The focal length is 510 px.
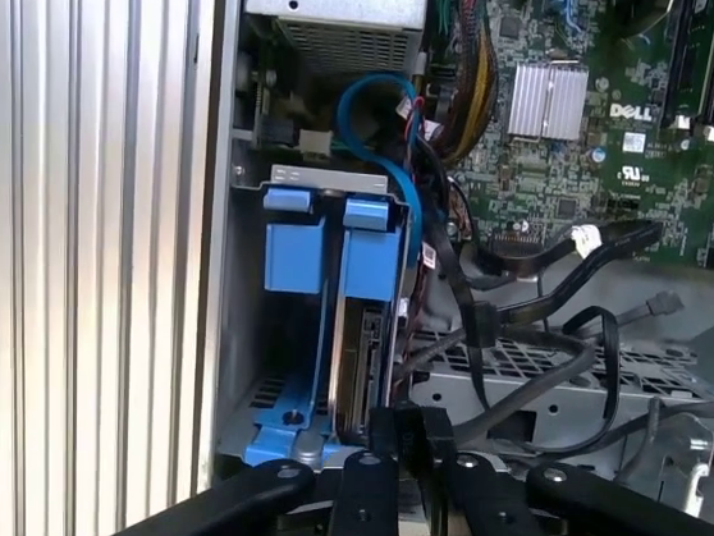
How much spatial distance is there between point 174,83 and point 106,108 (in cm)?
5.0

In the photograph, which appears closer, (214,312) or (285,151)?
(214,312)

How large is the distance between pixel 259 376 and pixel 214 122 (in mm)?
151

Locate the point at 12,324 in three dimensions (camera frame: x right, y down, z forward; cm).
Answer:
(-25.2, 4.1, 36.9)

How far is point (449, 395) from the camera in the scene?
0.26 m

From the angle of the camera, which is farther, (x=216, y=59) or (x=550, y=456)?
(x=550, y=456)

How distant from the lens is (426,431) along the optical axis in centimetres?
13.7

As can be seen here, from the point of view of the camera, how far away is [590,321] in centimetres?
32.0

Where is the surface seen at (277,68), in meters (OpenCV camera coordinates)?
(-0.033, -0.082, 0.209)

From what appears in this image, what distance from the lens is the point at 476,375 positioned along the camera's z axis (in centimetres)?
25.4

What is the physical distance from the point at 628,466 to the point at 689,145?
0.21 m

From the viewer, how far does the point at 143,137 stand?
346mm

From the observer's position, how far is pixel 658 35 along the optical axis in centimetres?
30.1

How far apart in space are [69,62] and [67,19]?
2.7cm

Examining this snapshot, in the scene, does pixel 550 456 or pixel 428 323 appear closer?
pixel 550 456

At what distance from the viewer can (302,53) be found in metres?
0.22

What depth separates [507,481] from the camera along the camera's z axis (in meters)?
0.10

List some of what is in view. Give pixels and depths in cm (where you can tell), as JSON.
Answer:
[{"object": "cage wall", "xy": [239, 383], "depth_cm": 24.8}, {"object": "blue cable", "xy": [344, 115]}, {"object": "black disk wire", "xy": [479, 357]}]
